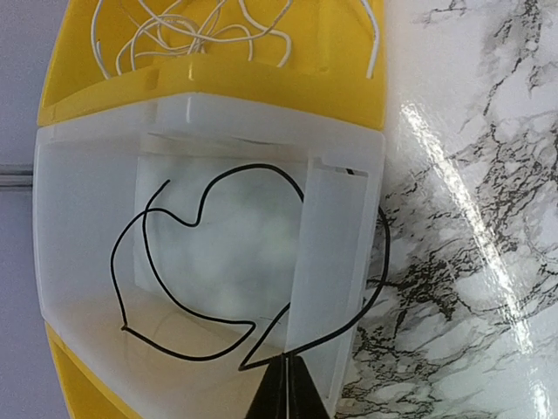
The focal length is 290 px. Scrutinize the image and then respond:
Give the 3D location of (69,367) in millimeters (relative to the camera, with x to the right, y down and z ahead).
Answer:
(-152, 107, 150)

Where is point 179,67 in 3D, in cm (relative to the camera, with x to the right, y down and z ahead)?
(-2.8, -3.9, 6.9)

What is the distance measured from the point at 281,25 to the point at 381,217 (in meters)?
0.114

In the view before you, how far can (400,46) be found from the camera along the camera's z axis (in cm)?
11.5

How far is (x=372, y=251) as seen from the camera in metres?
0.128

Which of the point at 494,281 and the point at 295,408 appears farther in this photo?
the point at 494,281

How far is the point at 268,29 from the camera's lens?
0.460ft

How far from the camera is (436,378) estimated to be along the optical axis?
115 mm

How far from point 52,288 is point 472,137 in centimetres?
24.1

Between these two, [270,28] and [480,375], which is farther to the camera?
[270,28]

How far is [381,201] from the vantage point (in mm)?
125

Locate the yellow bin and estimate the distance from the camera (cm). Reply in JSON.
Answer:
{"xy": [261, 83], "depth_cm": 7.5}

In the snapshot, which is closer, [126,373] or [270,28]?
[126,373]

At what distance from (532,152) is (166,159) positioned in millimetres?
203

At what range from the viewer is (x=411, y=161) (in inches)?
4.63

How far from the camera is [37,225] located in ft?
0.432

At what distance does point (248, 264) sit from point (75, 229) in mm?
115

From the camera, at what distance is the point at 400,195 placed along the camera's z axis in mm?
121
